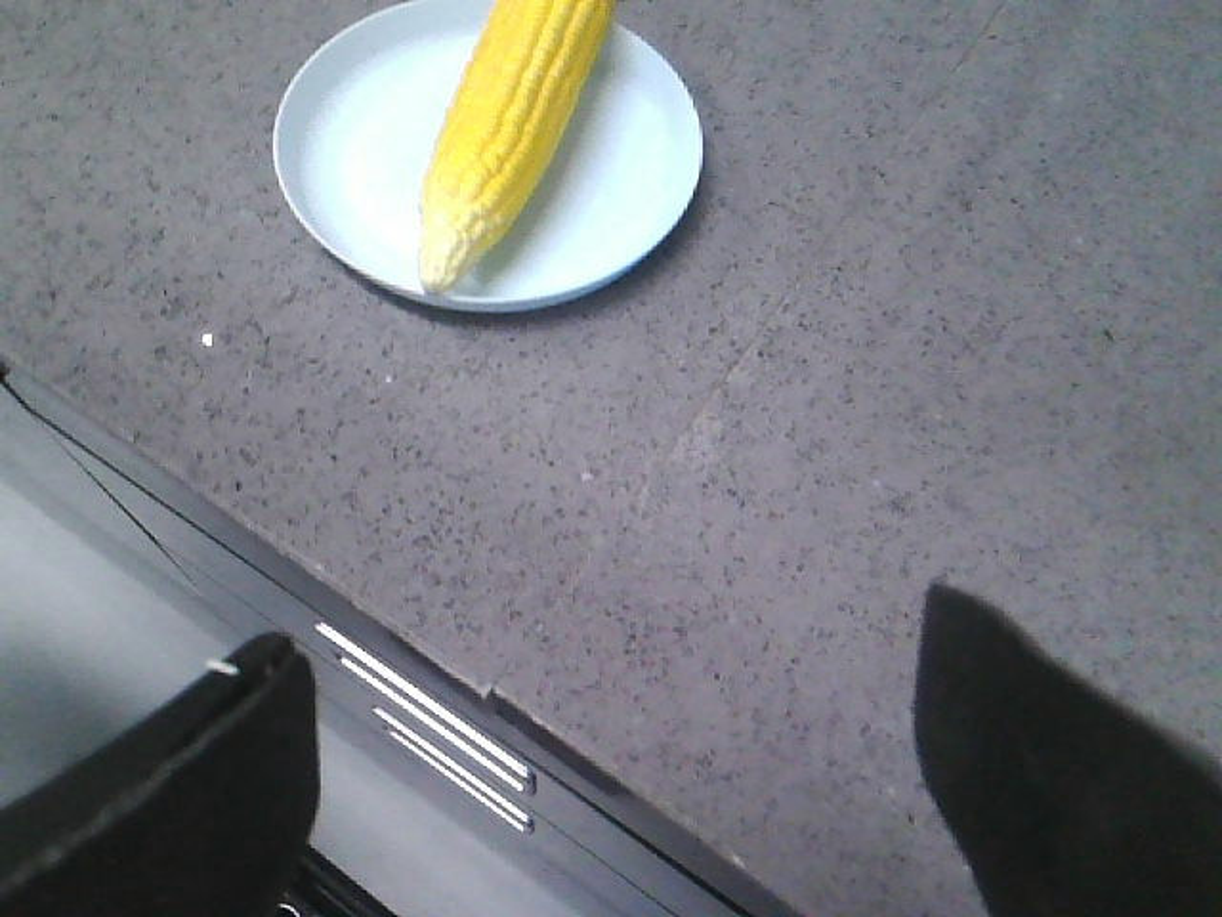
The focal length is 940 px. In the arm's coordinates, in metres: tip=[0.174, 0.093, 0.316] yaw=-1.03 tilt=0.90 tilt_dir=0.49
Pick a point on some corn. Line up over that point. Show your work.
Corn: at (537, 52)
Where the gripper would land: (586, 879)
Gap right in the image ≈ -0.023 m
Gap up in the image ≈ 0.301 m
Image right, in the arm's axes = (cos(yaw), sin(yaw)) = (cos(-1.03), sin(-1.03)) = (0.515, -0.857)
Image up, in the arm's axes = (-sin(yaw), cos(yaw)) = (0.857, 0.515)
Move = gap right * image right + gap up * image up = -0.023 * (0.515, -0.857) + 0.301 * (0.857, 0.515) = (0.246, 0.175) m
Goal = tip + move = (0.174, 0.093) + (0.246, 0.175) = (0.420, 0.268) m
Length of the move = sqrt(0.246^2 + 0.175^2) = 0.302 m
Already lined up (within 0.02 m)? 0.302 >= 0.02, so no
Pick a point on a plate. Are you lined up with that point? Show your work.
Plate: at (363, 109)
Where the gripper would land: (586, 879)
Gap right in the image ≈ -0.103 m
Gap up in the image ≈ 0.317 m
Image right, in the arm's axes = (cos(yaw), sin(yaw)) = (cos(-1.03), sin(-1.03)) = (0.515, -0.857)
Image up, in the arm's axes = (-sin(yaw), cos(yaw)) = (0.857, 0.515)
Move = gap right * image right + gap up * image up = -0.103 * (0.515, -0.857) + 0.317 * (0.857, 0.515) = (0.219, 0.252) m
Goal = tip + move = (0.174, 0.093) + (0.219, 0.252) = (0.393, 0.345) m
Length of the move = sqrt(0.219^2 + 0.252^2) = 0.334 m
Lined up (within 0.02 m)? 0.334 >= 0.02, so no
